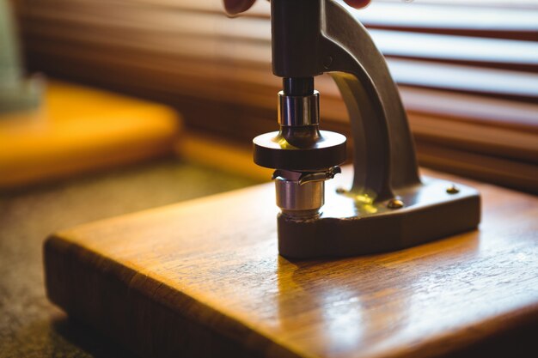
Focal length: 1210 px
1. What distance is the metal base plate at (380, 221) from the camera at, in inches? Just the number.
28.4
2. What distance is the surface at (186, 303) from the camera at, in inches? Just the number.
25.7
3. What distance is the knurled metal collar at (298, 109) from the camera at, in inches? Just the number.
26.7
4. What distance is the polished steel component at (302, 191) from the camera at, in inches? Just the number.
27.1
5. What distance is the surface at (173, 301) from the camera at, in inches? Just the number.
26.1
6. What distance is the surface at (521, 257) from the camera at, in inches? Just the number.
27.9
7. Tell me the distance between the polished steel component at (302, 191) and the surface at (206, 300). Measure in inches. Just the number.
3.4
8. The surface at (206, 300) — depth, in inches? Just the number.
25.6
